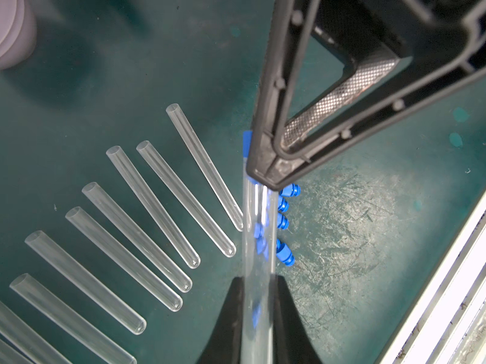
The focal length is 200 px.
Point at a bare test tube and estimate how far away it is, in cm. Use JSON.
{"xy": [77, 215], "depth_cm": 21.8}
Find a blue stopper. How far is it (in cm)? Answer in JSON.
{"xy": [285, 257], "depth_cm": 21.2}
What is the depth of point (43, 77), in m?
0.23
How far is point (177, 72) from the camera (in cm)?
23.1
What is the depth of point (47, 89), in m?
0.23
